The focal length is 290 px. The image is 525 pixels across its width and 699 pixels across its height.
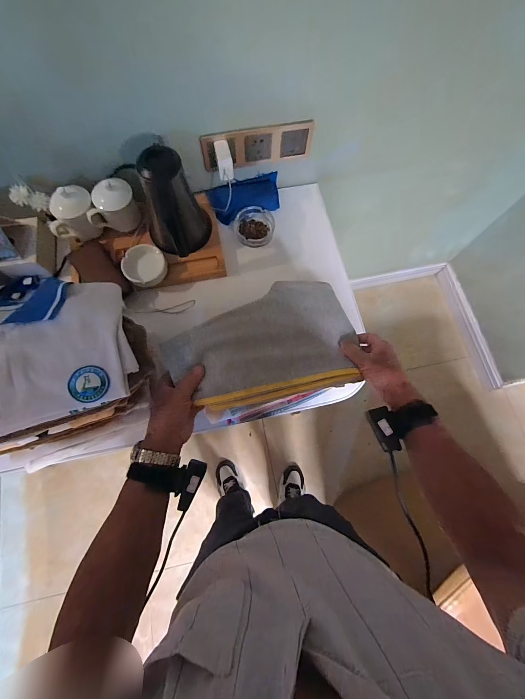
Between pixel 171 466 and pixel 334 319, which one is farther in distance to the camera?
pixel 334 319

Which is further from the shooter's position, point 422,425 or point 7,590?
point 7,590

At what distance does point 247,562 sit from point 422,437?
296 mm

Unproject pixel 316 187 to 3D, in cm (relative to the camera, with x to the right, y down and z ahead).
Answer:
(15.1, -45.2, 81.4)

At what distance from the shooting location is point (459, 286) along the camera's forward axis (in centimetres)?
145.6

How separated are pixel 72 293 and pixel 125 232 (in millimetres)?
322

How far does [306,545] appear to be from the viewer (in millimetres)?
343

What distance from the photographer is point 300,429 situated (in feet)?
4.496

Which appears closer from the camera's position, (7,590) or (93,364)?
(93,364)

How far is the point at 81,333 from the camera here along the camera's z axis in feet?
1.439

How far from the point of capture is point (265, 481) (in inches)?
51.06

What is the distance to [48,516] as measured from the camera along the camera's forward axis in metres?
1.222

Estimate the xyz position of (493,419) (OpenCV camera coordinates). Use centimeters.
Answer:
(109.9, 33.1, 138.9)

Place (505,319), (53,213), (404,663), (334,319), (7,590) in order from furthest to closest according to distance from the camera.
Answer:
1. (505,319)
2. (7,590)
3. (53,213)
4. (334,319)
5. (404,663)

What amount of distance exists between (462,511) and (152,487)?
414 mm

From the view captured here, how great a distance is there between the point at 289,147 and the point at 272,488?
1.249 meters

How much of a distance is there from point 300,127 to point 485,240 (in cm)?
112.4

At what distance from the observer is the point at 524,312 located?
4.353 feet

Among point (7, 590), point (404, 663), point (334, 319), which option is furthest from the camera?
point (7, 590)

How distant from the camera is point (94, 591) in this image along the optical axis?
342 mm

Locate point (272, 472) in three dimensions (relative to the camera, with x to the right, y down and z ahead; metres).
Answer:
(0.042, 0.559, 1.319)

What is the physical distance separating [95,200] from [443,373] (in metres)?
1.594

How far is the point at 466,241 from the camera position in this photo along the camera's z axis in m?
1.348
